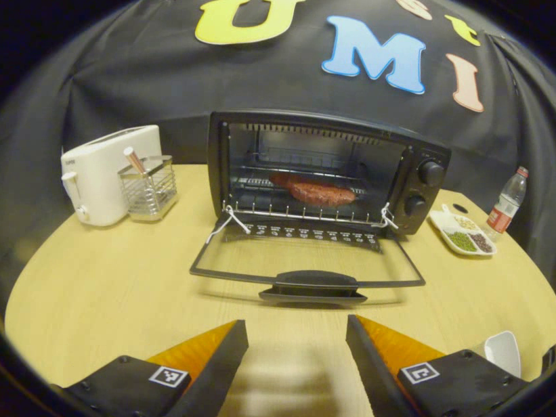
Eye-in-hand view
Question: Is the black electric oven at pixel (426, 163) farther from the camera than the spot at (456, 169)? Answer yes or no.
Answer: No

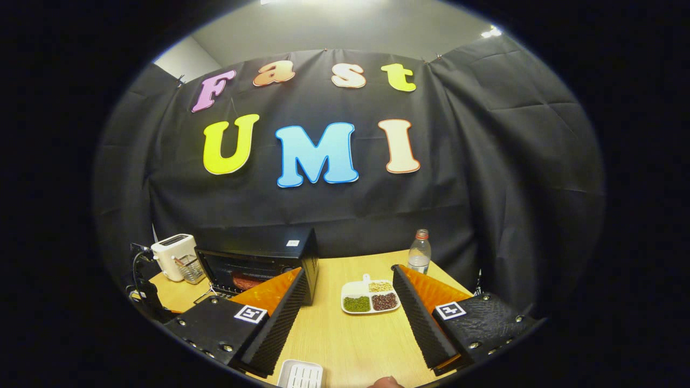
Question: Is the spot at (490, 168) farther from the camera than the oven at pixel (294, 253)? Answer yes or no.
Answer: Yes

